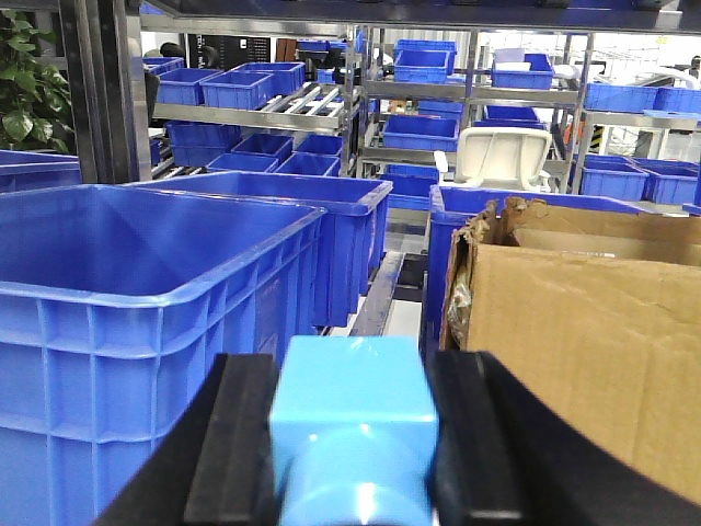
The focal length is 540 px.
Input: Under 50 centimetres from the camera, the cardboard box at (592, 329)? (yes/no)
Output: Yes
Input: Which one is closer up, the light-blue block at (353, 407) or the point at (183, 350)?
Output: The light-blue block at (353, 407)
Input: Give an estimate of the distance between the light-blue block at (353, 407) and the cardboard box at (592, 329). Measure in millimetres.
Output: 294 millimetres
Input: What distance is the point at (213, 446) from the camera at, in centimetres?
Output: 8.0 centimetres
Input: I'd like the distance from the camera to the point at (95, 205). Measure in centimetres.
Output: 66.8 centimetres
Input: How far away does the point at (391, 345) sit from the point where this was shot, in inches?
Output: 4.4 inches
